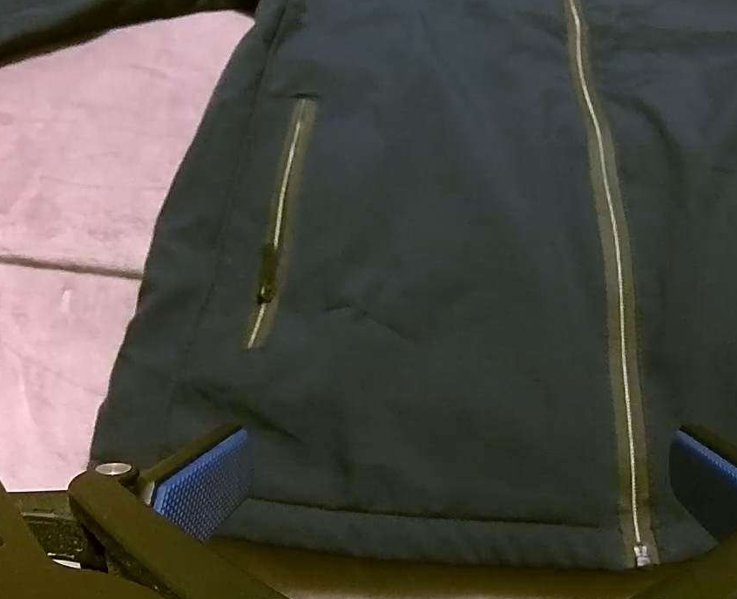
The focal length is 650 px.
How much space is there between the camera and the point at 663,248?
0.32 metres

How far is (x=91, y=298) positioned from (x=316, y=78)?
0.19 metres

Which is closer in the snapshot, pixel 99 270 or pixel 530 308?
pixel 530 308

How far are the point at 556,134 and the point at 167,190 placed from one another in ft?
0.74

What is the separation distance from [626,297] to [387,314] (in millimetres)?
119

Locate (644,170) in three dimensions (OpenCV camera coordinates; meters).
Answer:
(0.155, -0.073, 0.341)

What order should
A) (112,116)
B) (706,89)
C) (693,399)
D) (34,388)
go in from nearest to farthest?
(693,399) → (34,388) → (706,89) → (112,116)

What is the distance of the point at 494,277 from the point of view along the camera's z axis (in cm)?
31.4

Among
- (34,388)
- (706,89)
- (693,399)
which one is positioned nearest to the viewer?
(693,399)

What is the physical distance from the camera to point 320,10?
42.8 centimetres

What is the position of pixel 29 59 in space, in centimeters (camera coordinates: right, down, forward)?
(-28.3, -18.8, 45.4)

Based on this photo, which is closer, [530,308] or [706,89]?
[530,308]

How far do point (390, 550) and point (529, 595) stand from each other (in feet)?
0.20

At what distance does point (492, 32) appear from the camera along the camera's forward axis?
1.352 feet

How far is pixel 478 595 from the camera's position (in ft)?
0.82

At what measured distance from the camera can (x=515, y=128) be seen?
362 mm

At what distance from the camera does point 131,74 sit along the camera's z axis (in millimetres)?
435

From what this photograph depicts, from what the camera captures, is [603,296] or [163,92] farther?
[163,92]

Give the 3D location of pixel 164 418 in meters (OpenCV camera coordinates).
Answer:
(-0.093, 0.054, 0.281)

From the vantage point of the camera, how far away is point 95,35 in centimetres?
46.5

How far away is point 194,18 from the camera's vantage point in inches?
18.37

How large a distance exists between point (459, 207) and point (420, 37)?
0.15 metres

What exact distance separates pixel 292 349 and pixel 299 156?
0.12 meters
